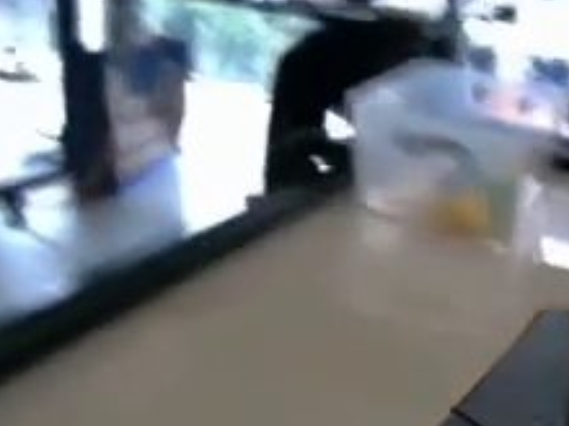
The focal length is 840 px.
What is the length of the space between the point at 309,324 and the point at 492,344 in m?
0.10

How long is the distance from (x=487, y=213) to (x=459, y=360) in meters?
0.20

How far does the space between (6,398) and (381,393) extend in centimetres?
16.5

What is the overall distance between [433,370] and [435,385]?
0.045 ft

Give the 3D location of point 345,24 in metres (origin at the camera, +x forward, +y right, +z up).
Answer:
(2.268, 0.167, 0.505)

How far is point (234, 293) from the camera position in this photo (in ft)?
1.64

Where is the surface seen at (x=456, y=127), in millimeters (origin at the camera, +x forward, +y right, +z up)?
(606, 126, 63)

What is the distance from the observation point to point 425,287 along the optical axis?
50.7cm

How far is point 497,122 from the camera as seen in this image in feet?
1.96

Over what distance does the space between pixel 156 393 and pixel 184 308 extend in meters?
0.08

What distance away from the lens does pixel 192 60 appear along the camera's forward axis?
341.9 cm

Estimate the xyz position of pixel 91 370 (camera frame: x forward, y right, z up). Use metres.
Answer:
(0.428, -0.086, -0.074)

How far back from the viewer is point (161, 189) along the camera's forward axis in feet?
10.53

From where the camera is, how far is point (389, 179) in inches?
25.07

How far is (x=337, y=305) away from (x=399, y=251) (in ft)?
0.28

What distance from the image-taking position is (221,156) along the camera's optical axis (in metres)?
3.48

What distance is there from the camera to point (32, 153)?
352.3cm

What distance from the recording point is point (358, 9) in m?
2.22
